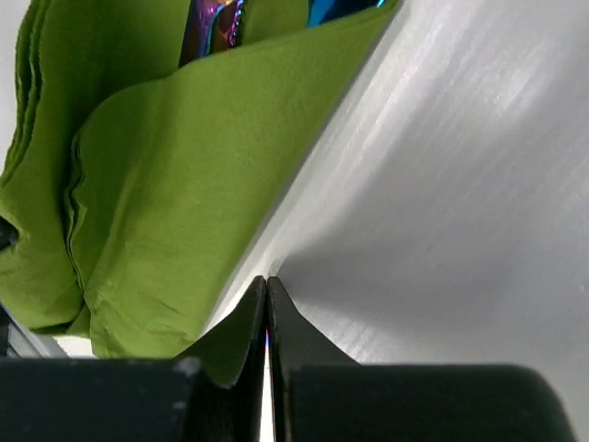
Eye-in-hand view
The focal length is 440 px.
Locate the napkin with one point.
column 172, row 192

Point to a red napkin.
no red napkin visible

